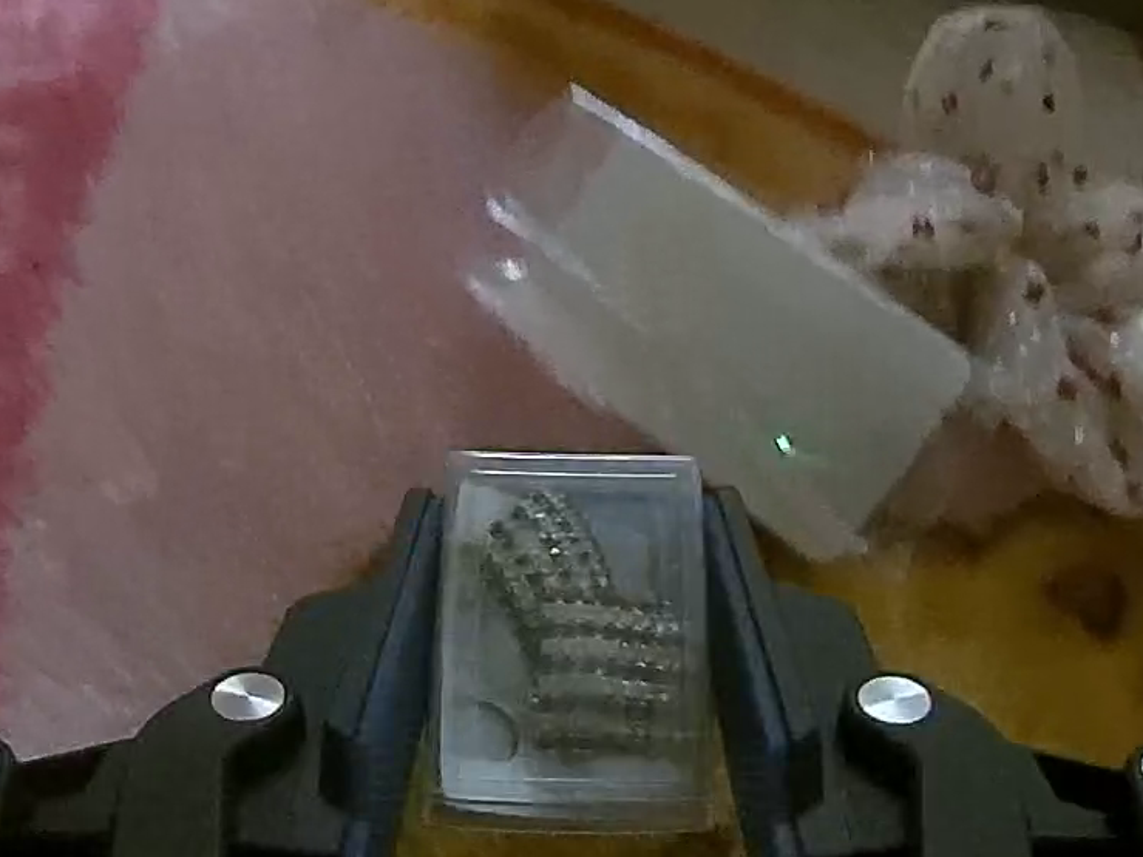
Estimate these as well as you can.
Q1. For the floral fabric bow, the stationary target, which direction must the white card pack be moved horizontally in the image?
A1. right

Q2. If the floral fabric bow is your reference, is the white card pack up or down in this image?
A2. down

Q3. Is the white card pack wider than 60 mm in width? Write 1 for yes and 0 for no.
A3. 0

